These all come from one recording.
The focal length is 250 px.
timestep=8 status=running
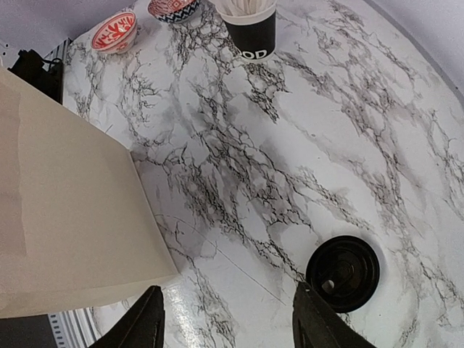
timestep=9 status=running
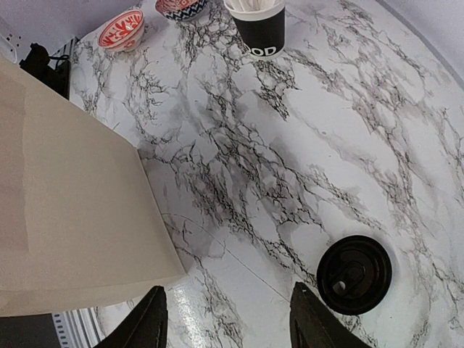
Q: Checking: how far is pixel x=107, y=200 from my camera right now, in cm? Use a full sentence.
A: The photo places pixel x=107, y=200 at a depth of 23.3 centimetres.
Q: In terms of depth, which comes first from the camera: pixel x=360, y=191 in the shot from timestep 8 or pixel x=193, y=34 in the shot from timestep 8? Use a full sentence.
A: Comparing pixel x=360, y=191 in the shot from timestep 8 with pixel x=193, y=34 in the shot from timestep 8, the nearer to the camera is pixel x=360, y=191 in the shot from timestep 8.
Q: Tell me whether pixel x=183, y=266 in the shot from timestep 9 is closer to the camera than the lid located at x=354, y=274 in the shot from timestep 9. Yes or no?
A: no
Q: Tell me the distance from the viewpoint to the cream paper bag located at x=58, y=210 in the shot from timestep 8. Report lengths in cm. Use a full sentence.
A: The cream paper bag located at x=58, y=210 in the shot from timestep 8 appears at a camera distance of 16.8 centimetres.
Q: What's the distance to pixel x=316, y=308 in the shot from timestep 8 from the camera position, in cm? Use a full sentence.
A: Pixel x=316, y=308 in the shot from timestep 8 is at a depth of 7.2 centimetres.
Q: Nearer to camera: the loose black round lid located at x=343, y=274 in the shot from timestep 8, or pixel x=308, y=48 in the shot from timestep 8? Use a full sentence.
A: Between the loose black round lid located at x=343, y=274 in the shot from timestep 8 and pixel x=308, y=48 in the shot from timestep 8, the one that comes first in depth is the loose black round lid located at x=343, y=274 in the shot from timestep 8.
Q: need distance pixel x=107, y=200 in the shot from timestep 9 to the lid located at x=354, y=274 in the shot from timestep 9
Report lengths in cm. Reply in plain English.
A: Straight-line distance, pixel x=107, y=200 in the shot from timestep 9 to the lid located at x=354, y=274 in the shot from timestep 9: 28.2 centimetres.
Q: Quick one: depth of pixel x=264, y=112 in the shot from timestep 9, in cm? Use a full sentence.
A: As far as I can tell, pixel x=264, y=112 in the shot from timestep 9 is 34.7 centimetres from the camera.
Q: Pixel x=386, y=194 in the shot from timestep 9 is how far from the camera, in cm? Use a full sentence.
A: In camera coordinates, pixel x=386, y=194 in the shot from timestep 9 has a depth of 26.9 centimetres.
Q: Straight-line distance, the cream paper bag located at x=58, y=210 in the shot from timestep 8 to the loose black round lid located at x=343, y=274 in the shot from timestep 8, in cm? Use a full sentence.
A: Going straight from the cream paper bag located at x=58, y=210 in the shot from timestep 8 to the loose black round lid located at x=343, y=274 in the shot from timestep 8 covers 30.1 centimetres.
